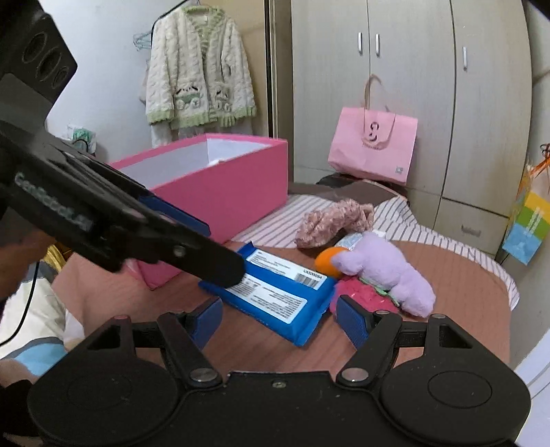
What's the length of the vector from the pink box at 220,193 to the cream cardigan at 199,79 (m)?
0.985 meters
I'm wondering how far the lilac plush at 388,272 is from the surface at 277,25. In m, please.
It's about 1.396 meters.
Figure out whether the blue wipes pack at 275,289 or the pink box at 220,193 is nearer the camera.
I'd say the blue wipes pack.
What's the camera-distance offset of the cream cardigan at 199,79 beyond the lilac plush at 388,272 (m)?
That's about 0.739 meters.
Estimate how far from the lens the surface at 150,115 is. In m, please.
The depth is 0.904 meters.
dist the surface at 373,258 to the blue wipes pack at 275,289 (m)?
Roughly 0.095 meters.
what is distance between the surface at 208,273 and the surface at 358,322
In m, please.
It's about 0.067 meters.
